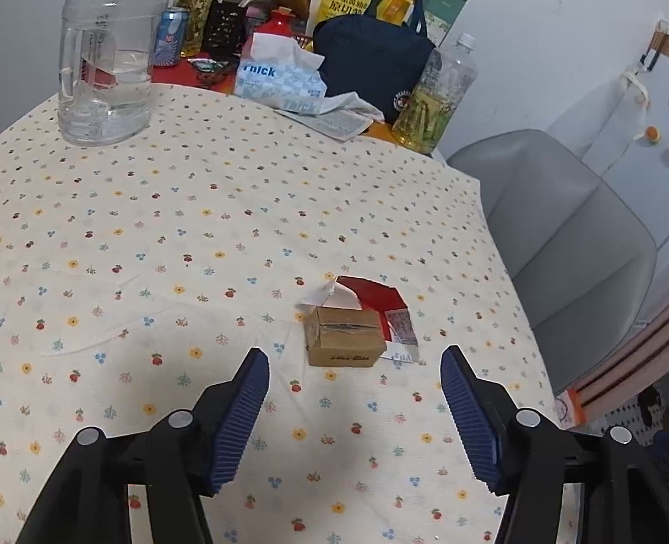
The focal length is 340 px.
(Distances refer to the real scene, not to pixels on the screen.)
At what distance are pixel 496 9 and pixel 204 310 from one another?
1.030 m

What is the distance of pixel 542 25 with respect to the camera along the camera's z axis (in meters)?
0.662

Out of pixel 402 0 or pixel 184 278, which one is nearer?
pixel 184 278

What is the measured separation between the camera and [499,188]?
584mm

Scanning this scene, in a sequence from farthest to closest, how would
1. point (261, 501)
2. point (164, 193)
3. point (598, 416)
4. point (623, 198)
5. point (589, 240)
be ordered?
1. point (598, 416)
2. point (623, 198)
3. point (589, 240)
4. point (164, 193)
5. point (261, 501)

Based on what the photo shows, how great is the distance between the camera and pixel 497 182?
58.1 cm

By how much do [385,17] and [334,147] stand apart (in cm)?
40.7

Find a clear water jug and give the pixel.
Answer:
(104, 52)

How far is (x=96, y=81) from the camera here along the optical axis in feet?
0.779

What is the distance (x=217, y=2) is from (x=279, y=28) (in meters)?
0.237

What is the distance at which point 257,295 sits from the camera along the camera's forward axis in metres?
0.238

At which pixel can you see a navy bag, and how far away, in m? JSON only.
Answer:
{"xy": [375, 58], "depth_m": 0.508}

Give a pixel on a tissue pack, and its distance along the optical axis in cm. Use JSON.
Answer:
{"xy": [278, 80], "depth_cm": 43.6}

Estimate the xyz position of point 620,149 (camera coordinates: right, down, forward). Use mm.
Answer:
(921, -397, 749)

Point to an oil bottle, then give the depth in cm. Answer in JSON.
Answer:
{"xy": [436, 96], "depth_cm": 48.6}

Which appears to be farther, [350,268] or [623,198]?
[623,198]

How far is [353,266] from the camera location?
29.5cm

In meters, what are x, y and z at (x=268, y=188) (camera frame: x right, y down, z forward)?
(-0.066, -0.083, 0.330)

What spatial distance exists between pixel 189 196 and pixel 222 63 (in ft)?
1.488

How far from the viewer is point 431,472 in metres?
0.188

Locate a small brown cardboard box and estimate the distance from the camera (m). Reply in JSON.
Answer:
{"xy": [344, 336], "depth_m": 0.209}

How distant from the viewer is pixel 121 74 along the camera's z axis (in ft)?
0.822

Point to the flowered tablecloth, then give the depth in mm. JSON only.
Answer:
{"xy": [132, 245], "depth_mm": 225}
